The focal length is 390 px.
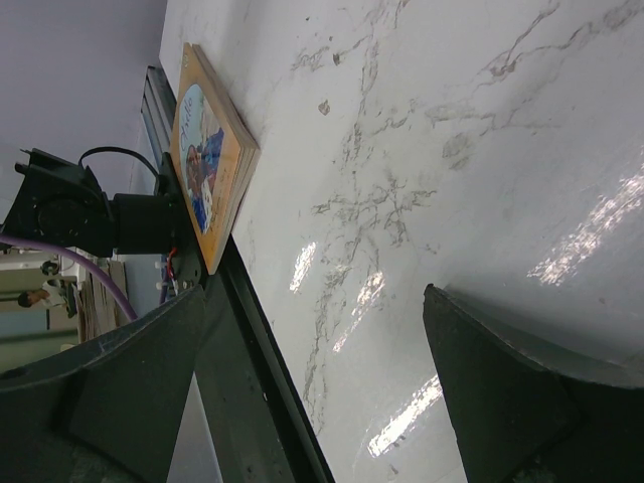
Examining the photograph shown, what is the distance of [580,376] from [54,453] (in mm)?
91

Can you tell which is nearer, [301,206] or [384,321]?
[384,321]

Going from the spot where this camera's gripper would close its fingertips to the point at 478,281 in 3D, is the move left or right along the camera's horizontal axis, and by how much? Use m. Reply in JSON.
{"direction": "right", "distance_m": 0.057}

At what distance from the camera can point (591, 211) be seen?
10.8 cm

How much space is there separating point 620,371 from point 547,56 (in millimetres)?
93

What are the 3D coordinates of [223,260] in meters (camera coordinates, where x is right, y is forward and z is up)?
(-0.083, 0.340, -0.015)

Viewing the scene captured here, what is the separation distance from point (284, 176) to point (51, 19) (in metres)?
0.493

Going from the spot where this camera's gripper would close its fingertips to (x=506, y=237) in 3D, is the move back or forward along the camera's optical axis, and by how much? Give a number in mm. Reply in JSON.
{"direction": "back", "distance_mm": 21}

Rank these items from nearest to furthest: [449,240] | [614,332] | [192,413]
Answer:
[614,332], [449,240], [192,413]

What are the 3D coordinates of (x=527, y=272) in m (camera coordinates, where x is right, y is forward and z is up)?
(0.065, 0.122, -0.009)

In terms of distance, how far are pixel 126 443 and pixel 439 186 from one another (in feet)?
0.420

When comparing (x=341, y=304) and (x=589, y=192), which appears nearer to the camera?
(x=589, y=192)

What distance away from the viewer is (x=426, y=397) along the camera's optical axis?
0.155 m

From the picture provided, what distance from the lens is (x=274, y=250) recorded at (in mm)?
261

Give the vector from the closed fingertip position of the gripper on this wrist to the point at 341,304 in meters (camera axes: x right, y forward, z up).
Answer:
(0.013, 0.051, -0.011)

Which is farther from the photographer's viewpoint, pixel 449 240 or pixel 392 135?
pixel 392 135

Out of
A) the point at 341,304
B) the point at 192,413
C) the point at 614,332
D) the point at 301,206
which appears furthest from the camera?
the point at 192,413

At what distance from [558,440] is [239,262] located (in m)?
0.269

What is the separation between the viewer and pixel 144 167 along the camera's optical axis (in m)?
0.609

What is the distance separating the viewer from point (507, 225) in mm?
128

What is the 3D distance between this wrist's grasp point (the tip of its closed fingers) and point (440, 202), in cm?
6.0

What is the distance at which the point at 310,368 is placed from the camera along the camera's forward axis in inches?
8.83

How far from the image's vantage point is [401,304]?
0.166 meters

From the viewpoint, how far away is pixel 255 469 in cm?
27.8

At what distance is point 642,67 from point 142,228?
38.3 cm

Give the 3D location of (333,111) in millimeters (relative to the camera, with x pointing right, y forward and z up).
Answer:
(7, 206, 69)

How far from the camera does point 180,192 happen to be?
1.365ft
